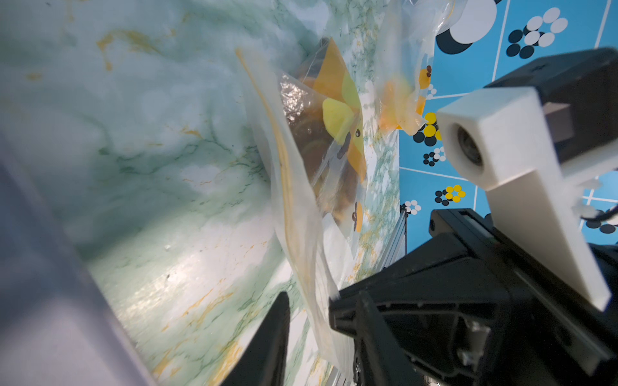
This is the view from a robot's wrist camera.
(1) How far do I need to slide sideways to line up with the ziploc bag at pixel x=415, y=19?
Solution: 139 mm to the right
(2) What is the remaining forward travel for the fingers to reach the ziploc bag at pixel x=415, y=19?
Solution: 314 mm
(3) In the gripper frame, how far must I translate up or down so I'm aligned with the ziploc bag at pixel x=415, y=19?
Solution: 143 mm up
